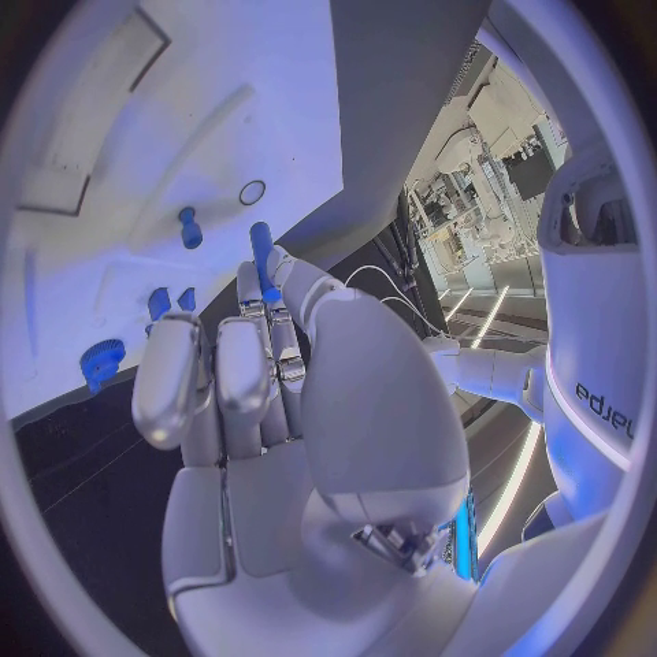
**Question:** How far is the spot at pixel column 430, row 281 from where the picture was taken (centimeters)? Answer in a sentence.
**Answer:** Seen from the camera, the spot at pixel column 430, row 281 lies at a depth of 123.4cm.

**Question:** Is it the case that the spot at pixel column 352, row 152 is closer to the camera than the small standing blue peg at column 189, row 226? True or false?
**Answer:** false

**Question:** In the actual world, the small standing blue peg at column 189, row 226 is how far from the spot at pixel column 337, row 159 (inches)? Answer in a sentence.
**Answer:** The distance separating the small standing blue peg at column 189, row 226 and the spot at pixel column 337, row 159 is roughly 5.4in.

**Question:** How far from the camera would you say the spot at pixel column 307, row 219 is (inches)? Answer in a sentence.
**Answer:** The camera sees the spot at pixel column 307, row 219 at a depth of 8.9in.

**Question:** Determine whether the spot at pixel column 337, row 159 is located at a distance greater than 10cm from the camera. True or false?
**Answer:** true

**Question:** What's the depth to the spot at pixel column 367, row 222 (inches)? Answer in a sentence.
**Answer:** The distance between the lens and the spot at pixel column 367, row 222 is 15.6in.

